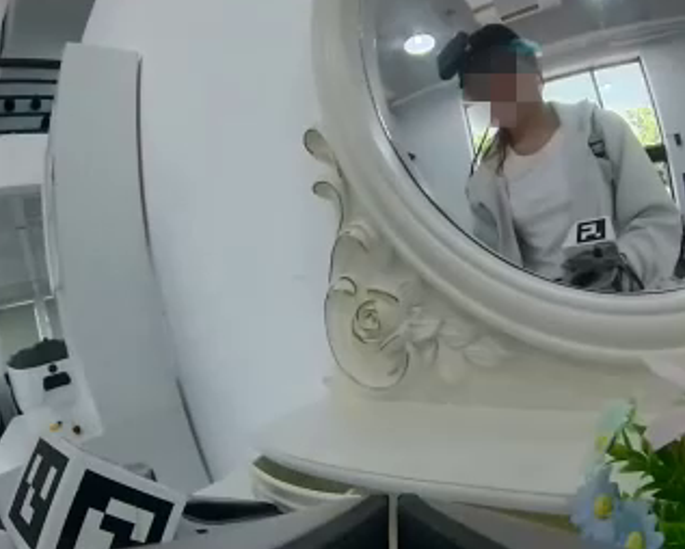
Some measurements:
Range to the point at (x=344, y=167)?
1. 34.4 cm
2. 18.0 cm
1
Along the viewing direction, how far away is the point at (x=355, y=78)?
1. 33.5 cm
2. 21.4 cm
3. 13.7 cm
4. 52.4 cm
1
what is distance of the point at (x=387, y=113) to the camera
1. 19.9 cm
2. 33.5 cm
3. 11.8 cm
2
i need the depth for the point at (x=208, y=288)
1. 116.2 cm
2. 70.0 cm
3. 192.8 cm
2
